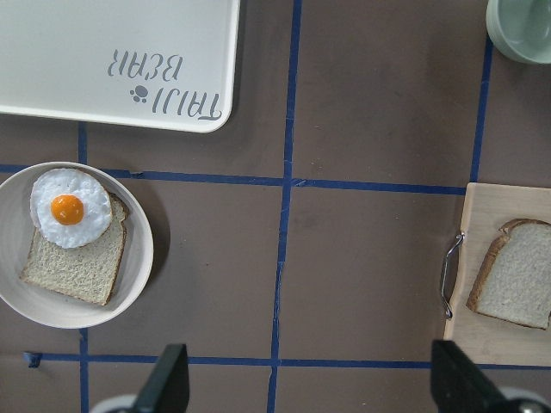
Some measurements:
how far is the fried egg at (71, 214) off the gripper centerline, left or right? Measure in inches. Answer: Approximately 9.5 in left.
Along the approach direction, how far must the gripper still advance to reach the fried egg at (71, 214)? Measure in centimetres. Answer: About 28.8 cm along the axis.
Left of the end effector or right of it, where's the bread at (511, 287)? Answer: Pretty sure it's right.
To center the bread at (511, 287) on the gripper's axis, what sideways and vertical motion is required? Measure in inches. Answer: It's 11.2 in right and 3.0 in down in the gripper's frame.
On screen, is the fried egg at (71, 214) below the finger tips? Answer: No.
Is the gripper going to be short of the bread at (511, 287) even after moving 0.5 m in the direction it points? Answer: no
